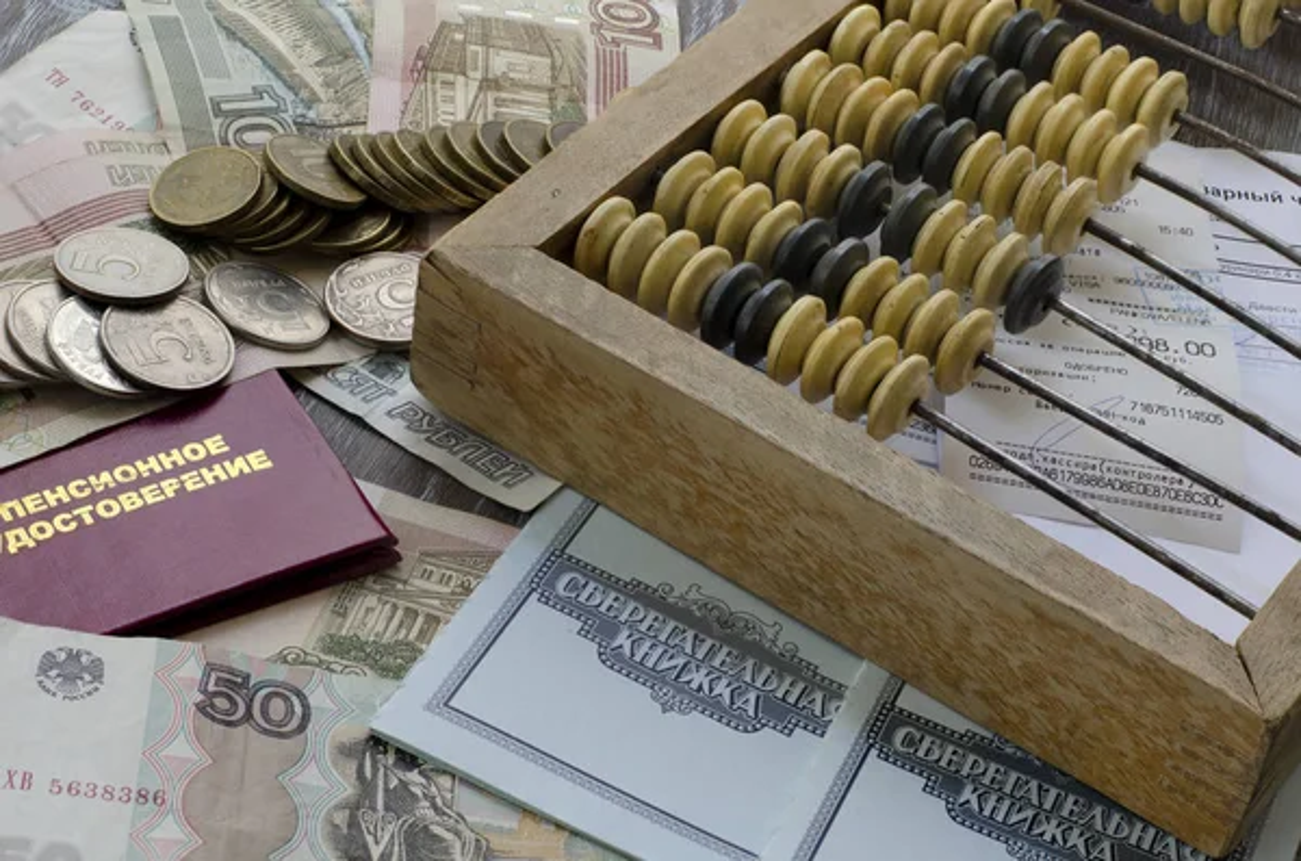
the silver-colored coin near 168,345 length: 2.4cm.
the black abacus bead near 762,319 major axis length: 1.6cm.
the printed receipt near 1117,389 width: 6.2cm.
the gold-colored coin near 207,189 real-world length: 2.2cm.
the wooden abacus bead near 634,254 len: 1.5cm.
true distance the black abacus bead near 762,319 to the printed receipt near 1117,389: 8.0cm.
